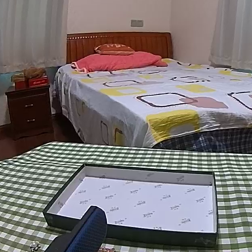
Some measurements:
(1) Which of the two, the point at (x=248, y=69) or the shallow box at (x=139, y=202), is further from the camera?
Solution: the point at (x=248, y=69)
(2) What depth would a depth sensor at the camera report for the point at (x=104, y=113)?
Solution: about 118.5 cm
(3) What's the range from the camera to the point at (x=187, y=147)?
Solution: about 90.2 cm
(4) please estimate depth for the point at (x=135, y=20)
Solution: about 292.4 cm
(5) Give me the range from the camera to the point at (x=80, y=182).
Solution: about 60.8 cm
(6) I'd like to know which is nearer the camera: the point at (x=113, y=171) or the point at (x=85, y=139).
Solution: the point at (x=113, y=171)
